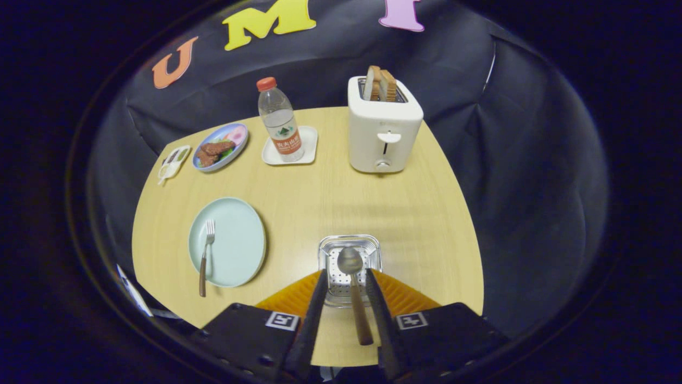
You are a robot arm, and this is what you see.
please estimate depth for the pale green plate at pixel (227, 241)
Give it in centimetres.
28.6 cm
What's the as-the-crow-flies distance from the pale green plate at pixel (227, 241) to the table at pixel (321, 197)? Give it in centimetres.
22.3 cm
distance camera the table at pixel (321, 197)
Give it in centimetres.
34.6 cm
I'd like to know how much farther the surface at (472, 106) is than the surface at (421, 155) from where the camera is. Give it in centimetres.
8.6 cm
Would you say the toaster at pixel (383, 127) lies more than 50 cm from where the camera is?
no
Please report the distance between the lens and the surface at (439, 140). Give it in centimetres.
67.3 cm
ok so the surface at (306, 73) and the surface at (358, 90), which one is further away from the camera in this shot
the surface at (306, 73)
